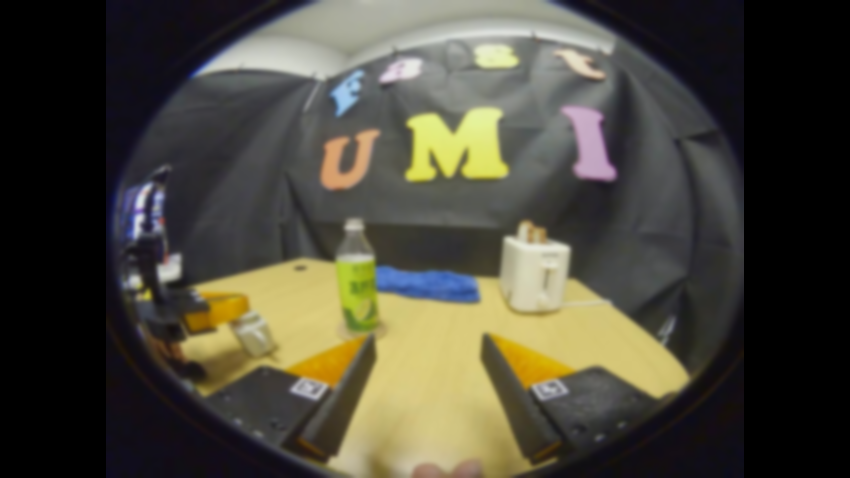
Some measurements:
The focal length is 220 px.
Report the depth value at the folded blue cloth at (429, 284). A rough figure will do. 56 cm from the camera.
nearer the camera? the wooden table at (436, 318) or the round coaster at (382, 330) The round coaster is in front.
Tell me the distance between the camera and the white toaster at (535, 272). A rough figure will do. Maybe 38 cm.
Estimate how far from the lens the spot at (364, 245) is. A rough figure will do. Roughly 33 cm from the viewpoint.
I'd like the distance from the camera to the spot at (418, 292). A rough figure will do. The camera is 53 cm from the spot at (418, 292).
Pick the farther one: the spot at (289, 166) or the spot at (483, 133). The spot at (289, 166), by depth.
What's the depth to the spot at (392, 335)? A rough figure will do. The spot at (392, 335) sits about 34 cm away.
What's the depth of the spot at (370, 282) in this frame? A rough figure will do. The depth is 32 cm.
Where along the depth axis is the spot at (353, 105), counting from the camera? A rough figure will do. Depth: 91 cm.
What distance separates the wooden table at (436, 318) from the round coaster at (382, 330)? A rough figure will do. Best guess: 12 cm.
